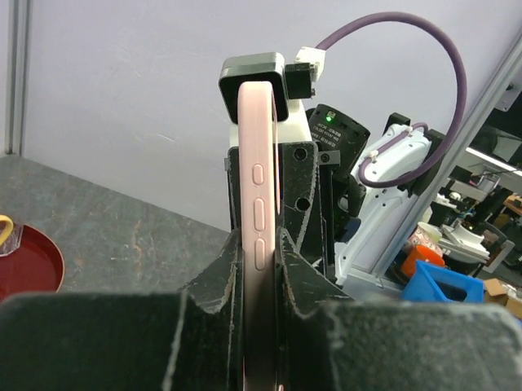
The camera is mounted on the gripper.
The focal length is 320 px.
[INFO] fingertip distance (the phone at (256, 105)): 2.4 in.
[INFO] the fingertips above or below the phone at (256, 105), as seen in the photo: Below.
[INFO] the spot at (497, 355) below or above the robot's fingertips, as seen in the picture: Below.
